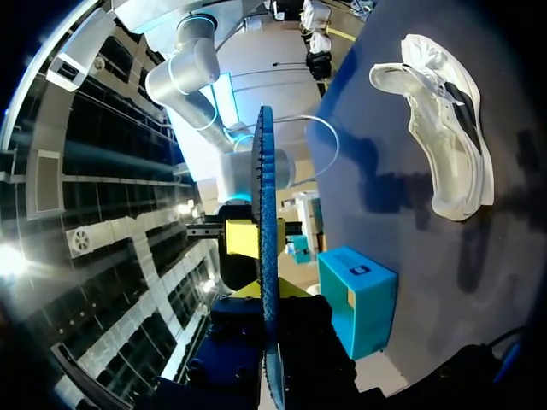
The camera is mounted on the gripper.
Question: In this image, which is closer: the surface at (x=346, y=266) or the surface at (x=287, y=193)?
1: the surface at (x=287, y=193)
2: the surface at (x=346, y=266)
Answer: 2

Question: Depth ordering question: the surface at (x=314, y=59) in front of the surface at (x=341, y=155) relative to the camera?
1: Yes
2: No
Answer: 2

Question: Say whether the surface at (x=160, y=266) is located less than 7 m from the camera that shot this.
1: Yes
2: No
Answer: 1

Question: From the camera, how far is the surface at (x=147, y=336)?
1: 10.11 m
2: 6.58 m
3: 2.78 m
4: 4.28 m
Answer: 3

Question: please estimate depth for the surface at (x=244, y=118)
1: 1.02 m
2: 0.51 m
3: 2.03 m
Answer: 3

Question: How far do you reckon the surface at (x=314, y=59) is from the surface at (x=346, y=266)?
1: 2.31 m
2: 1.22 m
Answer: 1

